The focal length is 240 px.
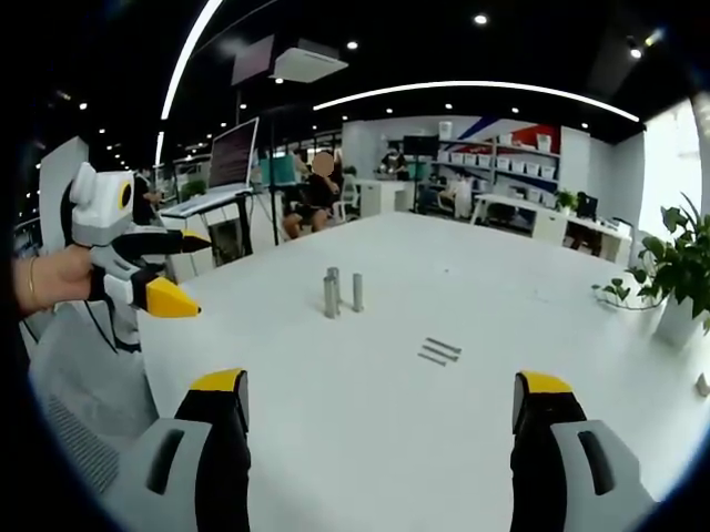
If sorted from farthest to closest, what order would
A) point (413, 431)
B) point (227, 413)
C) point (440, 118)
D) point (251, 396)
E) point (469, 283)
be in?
point (440, 118), point (469, 283), point (251, 396), point (413, 431), point (227, 413)

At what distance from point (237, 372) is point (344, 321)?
0.28 metres

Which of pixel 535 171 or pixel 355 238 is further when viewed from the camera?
pixel 535 171

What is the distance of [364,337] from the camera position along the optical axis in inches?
12.49

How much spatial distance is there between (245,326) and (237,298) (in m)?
0.10

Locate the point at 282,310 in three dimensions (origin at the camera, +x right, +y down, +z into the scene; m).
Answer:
(-0.145, 0.067, 0.369)

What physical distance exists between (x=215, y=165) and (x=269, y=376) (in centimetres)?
87.5

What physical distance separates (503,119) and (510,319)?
5751mm

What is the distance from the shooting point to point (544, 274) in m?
0.52

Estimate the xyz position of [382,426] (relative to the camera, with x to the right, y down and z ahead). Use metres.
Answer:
(0.012, 0.150, 0.192)

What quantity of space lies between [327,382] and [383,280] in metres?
0.27

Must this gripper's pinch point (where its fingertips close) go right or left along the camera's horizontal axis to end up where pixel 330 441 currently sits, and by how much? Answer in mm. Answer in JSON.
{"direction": "left", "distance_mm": 40}

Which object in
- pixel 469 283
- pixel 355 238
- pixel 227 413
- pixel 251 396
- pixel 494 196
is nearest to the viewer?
pixel 227 413

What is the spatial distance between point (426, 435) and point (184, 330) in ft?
1.25

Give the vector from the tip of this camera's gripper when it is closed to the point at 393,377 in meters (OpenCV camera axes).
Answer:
(0.024, 0.062, 0.127)

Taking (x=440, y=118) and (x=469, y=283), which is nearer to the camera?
(x=469, y=283)

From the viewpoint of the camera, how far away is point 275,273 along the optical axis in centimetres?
50.1

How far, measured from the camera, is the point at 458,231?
88.1 centimetres

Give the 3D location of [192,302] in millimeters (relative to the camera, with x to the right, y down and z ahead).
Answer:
(-136, 24, 142)

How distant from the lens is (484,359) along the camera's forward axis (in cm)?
26.9

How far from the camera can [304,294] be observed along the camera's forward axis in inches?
16.68

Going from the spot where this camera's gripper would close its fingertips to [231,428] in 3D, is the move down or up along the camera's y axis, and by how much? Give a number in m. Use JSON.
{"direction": "up", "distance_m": 0.019}

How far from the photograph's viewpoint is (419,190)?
165.79 inches

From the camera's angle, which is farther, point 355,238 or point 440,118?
point 440,118

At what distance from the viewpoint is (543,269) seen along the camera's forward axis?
0.55 meters

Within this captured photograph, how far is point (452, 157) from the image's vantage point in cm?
475.9

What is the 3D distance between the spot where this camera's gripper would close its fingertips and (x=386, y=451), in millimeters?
109
